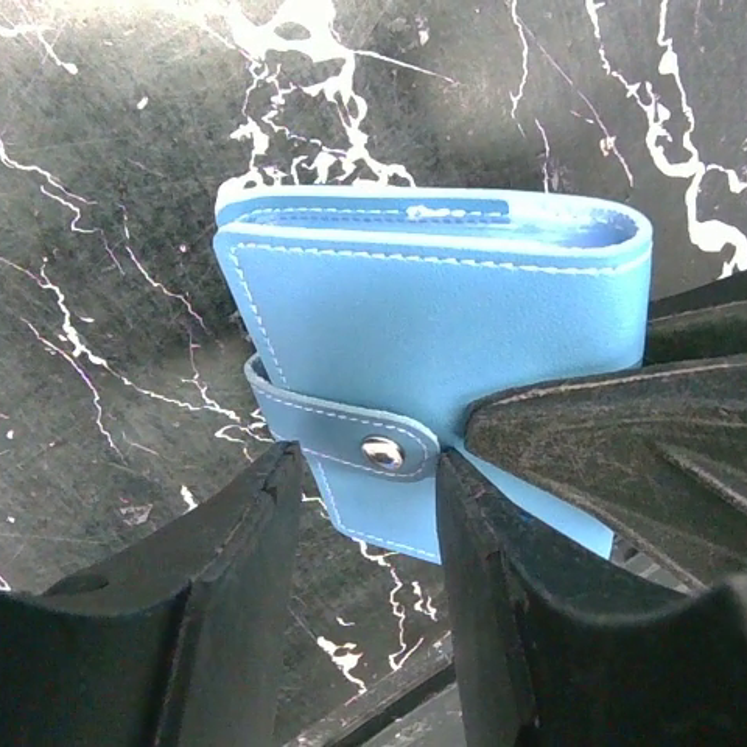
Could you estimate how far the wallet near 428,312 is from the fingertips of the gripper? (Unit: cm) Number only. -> 4.5
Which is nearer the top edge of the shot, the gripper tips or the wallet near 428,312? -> the wallet near 428,312
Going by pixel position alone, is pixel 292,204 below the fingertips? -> no
